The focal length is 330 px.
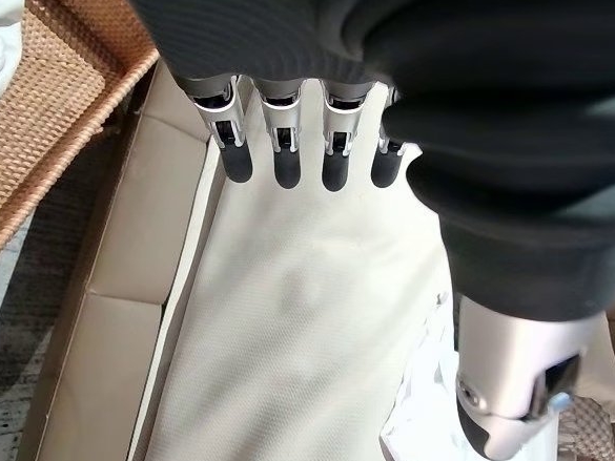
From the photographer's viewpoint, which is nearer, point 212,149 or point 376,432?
point 376,432

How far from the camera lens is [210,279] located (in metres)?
0.359

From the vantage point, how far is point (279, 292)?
331 mm

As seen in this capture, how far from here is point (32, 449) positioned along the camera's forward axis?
30.6 centimetres

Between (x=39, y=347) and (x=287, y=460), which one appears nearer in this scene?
(x=287, y=460)

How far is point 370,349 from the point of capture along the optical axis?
34.2 centimetres

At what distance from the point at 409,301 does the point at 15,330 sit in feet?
1.696

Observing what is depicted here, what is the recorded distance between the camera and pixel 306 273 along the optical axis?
337mm

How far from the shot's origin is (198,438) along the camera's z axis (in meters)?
0.295

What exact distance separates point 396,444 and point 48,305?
0.491m

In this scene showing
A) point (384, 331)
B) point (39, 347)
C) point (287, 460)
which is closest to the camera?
point (287, 460)

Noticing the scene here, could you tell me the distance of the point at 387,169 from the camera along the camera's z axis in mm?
155

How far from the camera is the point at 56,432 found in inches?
11.71

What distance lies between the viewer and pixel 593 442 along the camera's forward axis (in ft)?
4.155

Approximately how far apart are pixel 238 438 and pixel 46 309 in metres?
0.353

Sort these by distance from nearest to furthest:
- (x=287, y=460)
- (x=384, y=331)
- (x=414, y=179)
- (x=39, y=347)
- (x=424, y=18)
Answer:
(x=424, y=18)
(x=414, y=179)
(x=287, y=460)
(x=384, y=331)
(x=39, y=347)

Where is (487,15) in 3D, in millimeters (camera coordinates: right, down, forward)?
(23, -28, 45)

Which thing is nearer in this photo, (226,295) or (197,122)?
(226,295)

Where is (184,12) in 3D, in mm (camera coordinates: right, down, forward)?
(-24, -43, 66)

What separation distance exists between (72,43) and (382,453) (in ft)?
1.961

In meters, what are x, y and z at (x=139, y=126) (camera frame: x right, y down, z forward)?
(-0.200, -0.124, 0.397)

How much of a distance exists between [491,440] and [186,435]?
1.000 feet

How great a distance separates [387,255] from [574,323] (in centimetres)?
32.4
